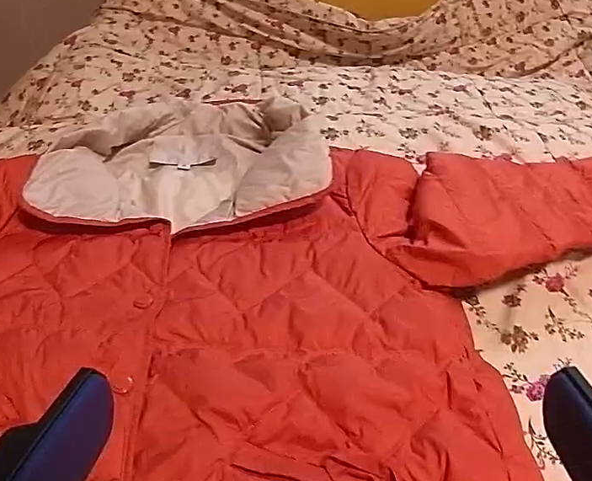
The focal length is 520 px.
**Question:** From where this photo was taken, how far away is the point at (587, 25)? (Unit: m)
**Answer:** approximately 1.028 m

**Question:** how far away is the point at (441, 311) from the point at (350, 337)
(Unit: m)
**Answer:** approximately 0.079 m

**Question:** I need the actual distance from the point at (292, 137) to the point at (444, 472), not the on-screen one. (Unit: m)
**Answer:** approximately 0.351 m

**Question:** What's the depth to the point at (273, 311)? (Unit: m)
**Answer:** approximately 0.402 m

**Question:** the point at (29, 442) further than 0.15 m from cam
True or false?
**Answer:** false

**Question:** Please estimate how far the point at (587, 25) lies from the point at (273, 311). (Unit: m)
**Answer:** approximately 1.109 m

